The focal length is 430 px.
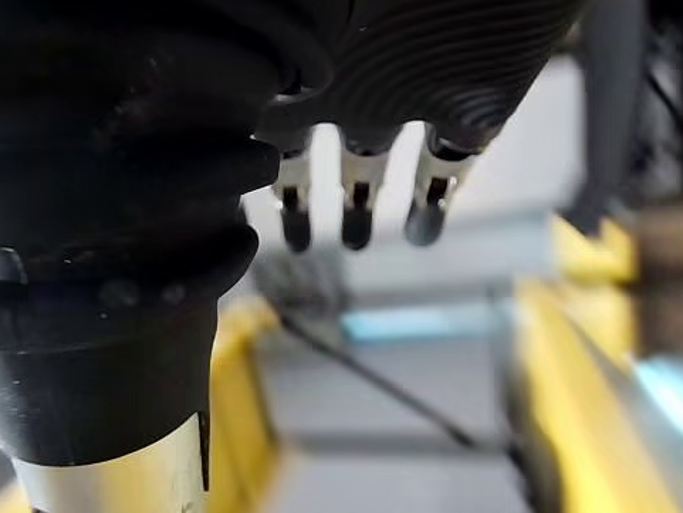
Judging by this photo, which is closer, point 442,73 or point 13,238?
point 13,238

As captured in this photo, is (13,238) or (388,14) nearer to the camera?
(13,238)

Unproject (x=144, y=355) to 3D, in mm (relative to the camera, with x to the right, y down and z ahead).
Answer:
(-32, 16, 67)

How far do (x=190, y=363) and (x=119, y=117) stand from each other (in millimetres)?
44

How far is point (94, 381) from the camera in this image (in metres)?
0.064

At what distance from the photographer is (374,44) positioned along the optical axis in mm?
76

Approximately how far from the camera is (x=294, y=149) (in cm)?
13.6

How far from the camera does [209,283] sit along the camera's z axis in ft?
0.219

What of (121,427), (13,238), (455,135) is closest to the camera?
(13,238)

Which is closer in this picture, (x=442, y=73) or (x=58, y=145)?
(x=58, y=145)

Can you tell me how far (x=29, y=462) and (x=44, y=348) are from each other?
1.13 inches

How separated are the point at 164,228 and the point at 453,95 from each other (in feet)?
0.209

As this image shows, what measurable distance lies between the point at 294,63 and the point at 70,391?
6.1cm

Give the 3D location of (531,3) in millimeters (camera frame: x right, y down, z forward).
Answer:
(29, -39, 74)

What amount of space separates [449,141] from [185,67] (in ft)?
0.273

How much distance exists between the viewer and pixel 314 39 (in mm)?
63

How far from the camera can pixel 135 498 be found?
75mm

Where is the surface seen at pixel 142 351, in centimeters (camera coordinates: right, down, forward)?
(-3.2, 1.6, 6.6)

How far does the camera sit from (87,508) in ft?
0.234

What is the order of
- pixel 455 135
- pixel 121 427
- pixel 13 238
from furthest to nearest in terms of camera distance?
pixel 455 135, pixel 121 427, pixel 13 238

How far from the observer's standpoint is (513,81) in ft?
0.298

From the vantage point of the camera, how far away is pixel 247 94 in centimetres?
6.2

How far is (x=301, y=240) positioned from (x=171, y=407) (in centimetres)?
12.0
